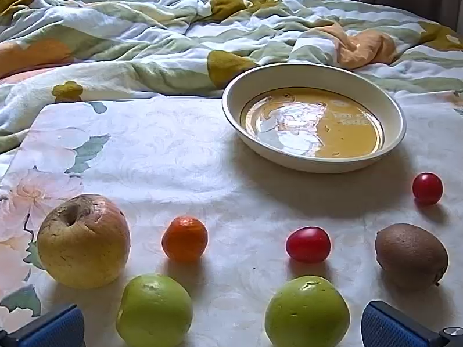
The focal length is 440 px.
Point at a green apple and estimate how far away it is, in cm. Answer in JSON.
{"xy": [308, 317], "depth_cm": 25.5}
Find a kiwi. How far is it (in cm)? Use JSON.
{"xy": [411, 254], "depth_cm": 29.7}
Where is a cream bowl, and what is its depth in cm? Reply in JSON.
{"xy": [256, 81], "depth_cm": 49.5}
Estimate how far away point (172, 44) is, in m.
0.941
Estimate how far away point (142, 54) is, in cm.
94.9
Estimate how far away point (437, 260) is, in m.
0.294
